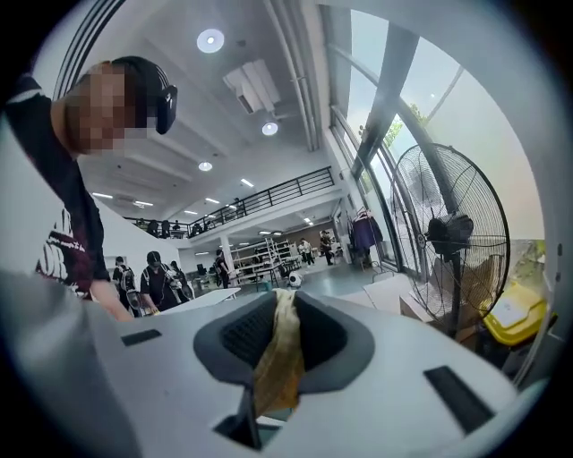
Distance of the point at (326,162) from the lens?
about 15.9 feet
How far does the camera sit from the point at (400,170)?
about 5.0 feet
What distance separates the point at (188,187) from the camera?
about 19.1 feet
